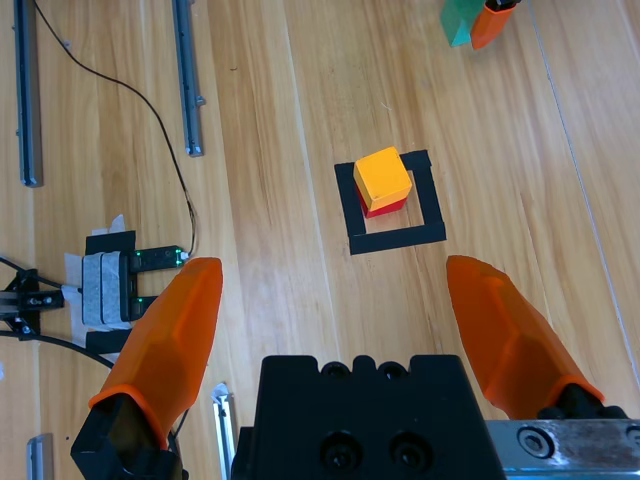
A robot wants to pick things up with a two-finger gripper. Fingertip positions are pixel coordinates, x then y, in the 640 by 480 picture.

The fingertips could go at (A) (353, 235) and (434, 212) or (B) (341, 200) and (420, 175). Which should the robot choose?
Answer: B

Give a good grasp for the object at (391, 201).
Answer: [[350, 197], [409, 173]]

